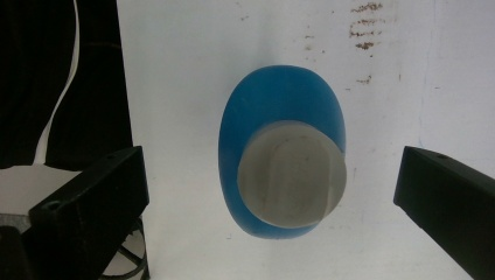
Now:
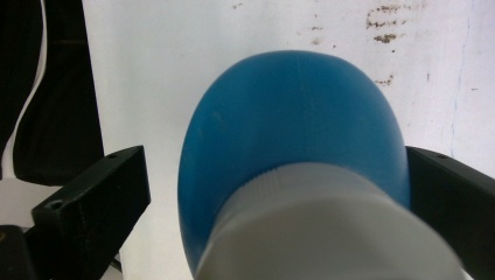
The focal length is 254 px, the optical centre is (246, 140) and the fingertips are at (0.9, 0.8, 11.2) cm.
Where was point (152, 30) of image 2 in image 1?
[174, 37]
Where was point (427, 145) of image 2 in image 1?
[400, 134]
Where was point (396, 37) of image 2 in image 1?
[373, 45]
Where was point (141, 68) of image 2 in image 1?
[165, 68]
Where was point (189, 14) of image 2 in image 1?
[205, 24]
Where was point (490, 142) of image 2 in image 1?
[450, 132]
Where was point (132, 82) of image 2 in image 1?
[157, 80]
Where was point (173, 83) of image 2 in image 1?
[191, 81]
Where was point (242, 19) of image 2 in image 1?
[248, 29]
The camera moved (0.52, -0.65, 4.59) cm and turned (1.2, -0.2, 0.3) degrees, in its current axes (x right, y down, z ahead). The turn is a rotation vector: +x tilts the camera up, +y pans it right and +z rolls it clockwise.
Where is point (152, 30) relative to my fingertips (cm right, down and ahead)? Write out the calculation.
Same point in image 1: (174, 37)
Lens distortion: small
Corrected for the turn = (174, 37) rotated by (-1.2, 0.2, -0.3) degrees = (175, 44)
Shift in x = 175 - 152 = 23 px
Pixels from centre = 175 - 246 = -71 px
Depth = (focal length · move right - pixels from centre · move ahead) / shift = (254 · 0.52 - (-71) · 4.59) / 23 = (132.08 - (-325.89)) / 23 = 457.97 / 23 = 19.9 cm
Right of the camera = (x - centre x) · depth / focal length = (152 - 246) · 19.9 / 254 = -7.4 cm
Down from the camera = (y - centre y) · depth / focal length = (30 - 140) · 19.9 / 254 = -8.6 cm
From the fingertips = (right, down, depth) - fingertips = (-7.4, -8.6, 19.9) - (0.9, 0.8, 11.2) = (-8.3, -9.4, 8.7) cm
Is that point where the fingertips would close? no
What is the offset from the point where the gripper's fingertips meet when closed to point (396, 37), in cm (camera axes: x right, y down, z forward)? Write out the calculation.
Same point in image 1: (373, 45)
Lens distortion: small
Corrected for the turn = (373, 45) rotated by (-1.2, 0.2, -0.3) degrees = (373, 50)
Shift in x = 373 - 396 = -23 px
Pixels from centre = 373 - 246 = 127 px
Depth = (focal length · move right - pixels from centre · move ahead) / shift = (254 · 0.52 - 127 · 4.59) / (-23) = (132.08 - 582.93) / (-23) = -450.85 / (-23) = 19.6 cm
Right of the camera = (x - centre x) · depth / focal length = (396 - 246) · 19.6 / 254 = 11.6 cm
Down from the camera = (y - centre y) · depth / focal length = (37 - 140) · 19.6 / 254 = -7.9 cm
From the fingertips = (right, down, depth) - fingertips = (11.6, -7.9, 19.6) - (0.9, 0.8, 11.2) = (10.7, -8.7, 8.4) cm
Is that point where the fingertips would close? no
